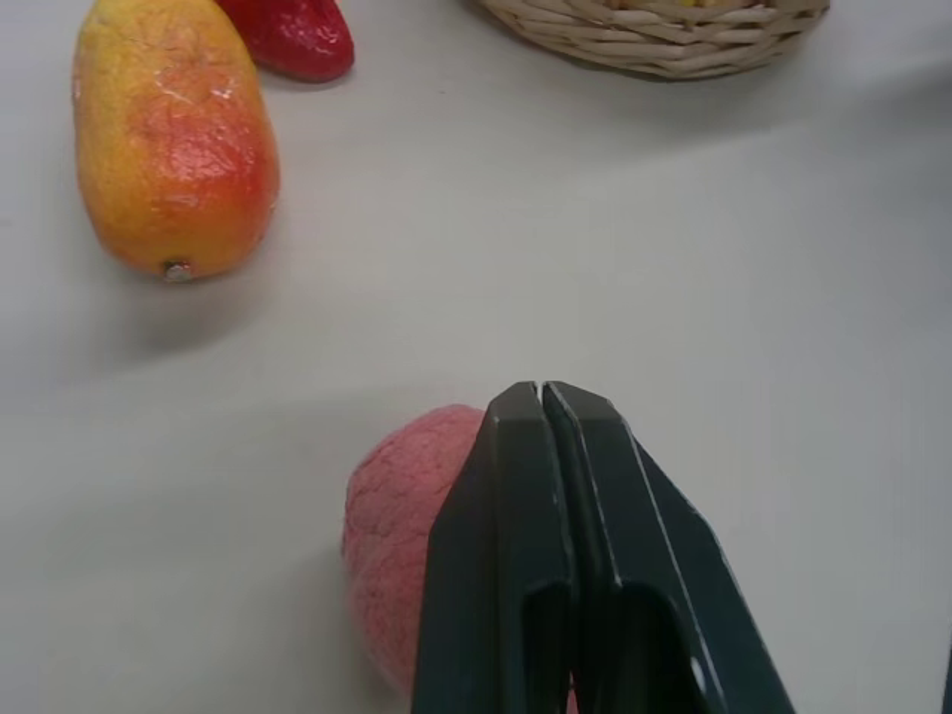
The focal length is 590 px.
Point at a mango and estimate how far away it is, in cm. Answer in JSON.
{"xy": [176, 149], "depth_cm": 14.6}
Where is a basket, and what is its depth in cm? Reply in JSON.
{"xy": [665, 37], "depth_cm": 23.3}
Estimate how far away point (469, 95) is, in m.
0.228
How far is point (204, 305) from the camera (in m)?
0.166
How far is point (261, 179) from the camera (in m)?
0.157
